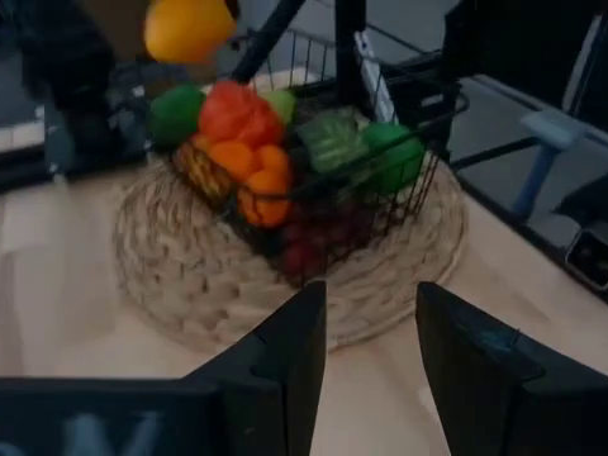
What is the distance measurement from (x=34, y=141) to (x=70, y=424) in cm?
68.9

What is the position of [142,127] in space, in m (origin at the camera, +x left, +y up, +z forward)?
(0.216, 0.136, 0.573)

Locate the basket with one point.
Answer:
(421, 139)

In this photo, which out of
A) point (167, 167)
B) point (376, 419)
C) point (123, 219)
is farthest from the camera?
point (167, 167)

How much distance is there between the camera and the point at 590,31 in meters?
2.073

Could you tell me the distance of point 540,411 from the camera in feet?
0.167

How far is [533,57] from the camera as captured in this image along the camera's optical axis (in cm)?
244.6

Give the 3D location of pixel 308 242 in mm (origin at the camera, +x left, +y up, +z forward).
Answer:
(-4, -12, 333)

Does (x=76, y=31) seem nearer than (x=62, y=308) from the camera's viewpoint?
No

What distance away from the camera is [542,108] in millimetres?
2429

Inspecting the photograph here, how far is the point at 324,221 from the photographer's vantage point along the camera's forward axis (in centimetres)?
33.9

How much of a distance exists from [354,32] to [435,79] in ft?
0.639

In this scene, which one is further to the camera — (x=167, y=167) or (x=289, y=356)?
(x=167, y=167)

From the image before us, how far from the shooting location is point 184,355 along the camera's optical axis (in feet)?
1.088

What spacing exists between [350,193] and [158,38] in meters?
0.184

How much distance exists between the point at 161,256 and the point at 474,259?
30.0cm

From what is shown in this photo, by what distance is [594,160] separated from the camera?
6.556 feet

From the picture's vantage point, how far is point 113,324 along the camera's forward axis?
36.1 centimetres
